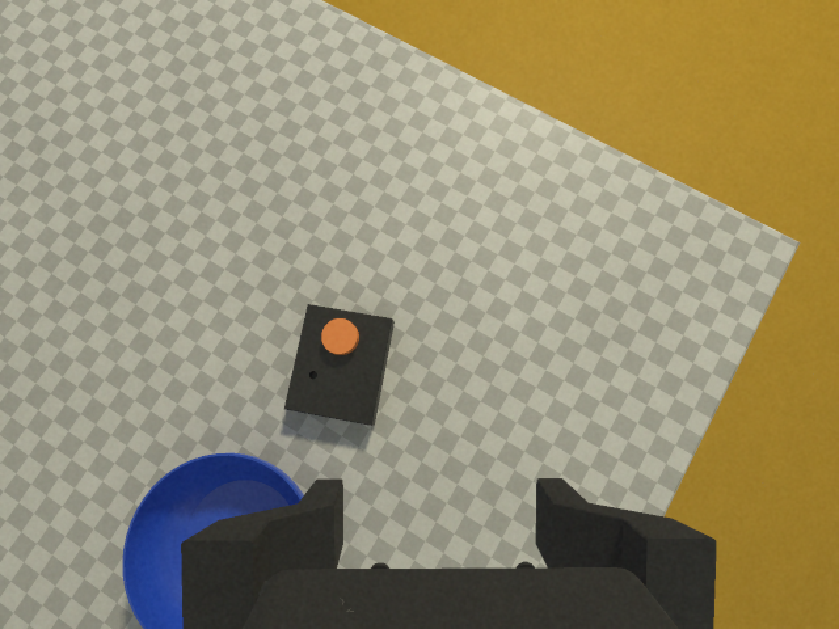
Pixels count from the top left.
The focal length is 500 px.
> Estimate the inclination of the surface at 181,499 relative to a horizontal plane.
Roughly 50 degrees
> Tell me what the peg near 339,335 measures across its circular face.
Roughly 2.0cm
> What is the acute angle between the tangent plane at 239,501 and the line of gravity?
Roughly 90 degrees
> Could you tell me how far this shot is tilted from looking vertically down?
Roughly 11 degrees
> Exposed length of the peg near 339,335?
Roughly 0.7cm
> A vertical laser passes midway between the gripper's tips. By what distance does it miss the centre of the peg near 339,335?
Roughly 9.3cm
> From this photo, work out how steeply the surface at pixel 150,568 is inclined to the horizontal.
Roughly 63 degrees
